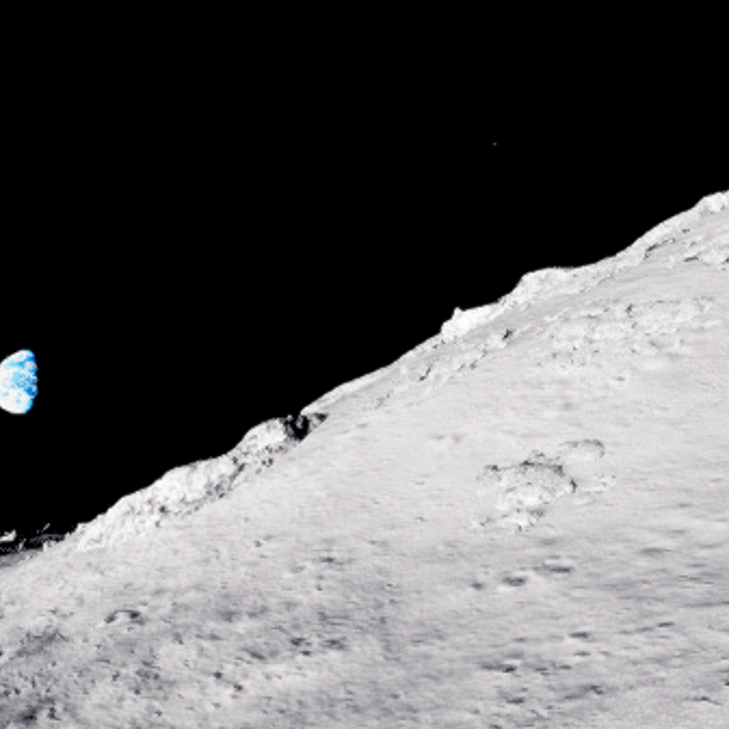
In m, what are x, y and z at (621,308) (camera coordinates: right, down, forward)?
(12.45, -2.76, 33.37)

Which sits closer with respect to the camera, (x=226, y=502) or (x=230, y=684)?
(x=230, y=684)

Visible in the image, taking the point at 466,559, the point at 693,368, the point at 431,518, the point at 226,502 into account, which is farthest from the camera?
the point at 226,502

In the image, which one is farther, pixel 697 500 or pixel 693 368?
pixel 693 368

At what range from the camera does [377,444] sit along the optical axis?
110 ft

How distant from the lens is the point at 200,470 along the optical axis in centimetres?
3790

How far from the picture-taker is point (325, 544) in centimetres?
2510

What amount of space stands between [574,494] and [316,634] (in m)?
8.49

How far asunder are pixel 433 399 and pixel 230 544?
12346 millimetres

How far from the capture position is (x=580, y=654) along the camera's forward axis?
13.1 meters

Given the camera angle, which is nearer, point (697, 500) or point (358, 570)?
point (697, 500)

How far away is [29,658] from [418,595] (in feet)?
48.3

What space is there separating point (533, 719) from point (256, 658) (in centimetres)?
906

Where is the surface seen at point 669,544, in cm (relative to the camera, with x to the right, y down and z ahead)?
(701, 409, 1623)

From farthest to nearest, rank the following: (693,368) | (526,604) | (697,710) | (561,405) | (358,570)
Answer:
(561,405) > (693,368) > (358,570) > (526,604) > (697,710)

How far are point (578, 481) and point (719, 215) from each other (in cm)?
3353

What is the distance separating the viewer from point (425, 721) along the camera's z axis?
12939mm

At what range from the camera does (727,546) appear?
15.0 metres

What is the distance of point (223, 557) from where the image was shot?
92.2ft

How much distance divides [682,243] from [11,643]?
1560 inches

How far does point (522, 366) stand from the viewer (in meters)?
33.6

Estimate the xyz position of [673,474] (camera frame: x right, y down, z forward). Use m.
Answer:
(8.74, 3.08, 19.82)

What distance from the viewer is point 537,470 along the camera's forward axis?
2281cm
